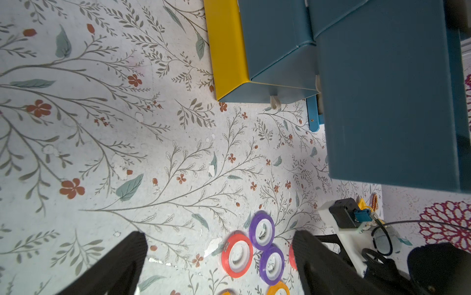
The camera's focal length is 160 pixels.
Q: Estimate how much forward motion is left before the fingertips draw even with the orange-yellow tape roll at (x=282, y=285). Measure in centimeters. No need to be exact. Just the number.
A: 9
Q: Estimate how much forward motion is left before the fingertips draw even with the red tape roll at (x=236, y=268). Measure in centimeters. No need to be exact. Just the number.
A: 8
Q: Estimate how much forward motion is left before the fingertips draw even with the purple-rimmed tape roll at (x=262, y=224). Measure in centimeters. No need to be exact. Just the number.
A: 13
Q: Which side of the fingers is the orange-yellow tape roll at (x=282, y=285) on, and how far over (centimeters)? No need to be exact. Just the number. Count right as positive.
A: 10
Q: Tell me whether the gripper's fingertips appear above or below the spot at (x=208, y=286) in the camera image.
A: above
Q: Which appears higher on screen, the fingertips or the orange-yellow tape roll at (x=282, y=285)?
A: the fingertips
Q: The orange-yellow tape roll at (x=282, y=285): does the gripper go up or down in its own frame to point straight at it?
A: down
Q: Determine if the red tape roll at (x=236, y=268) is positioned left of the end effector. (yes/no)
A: no
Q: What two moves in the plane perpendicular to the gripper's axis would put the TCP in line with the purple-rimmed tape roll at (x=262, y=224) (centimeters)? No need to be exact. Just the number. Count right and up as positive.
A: (7, -15)
